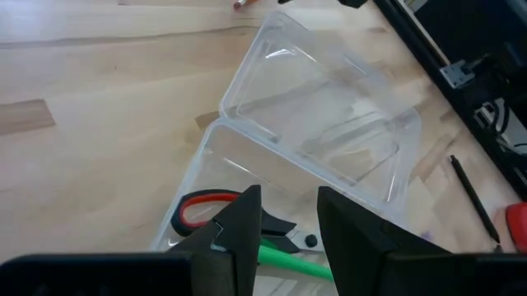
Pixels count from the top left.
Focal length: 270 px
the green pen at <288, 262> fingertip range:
4.8 in.
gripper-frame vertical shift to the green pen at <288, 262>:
Down 3.9 in.
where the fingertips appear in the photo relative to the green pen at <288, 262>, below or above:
Above.
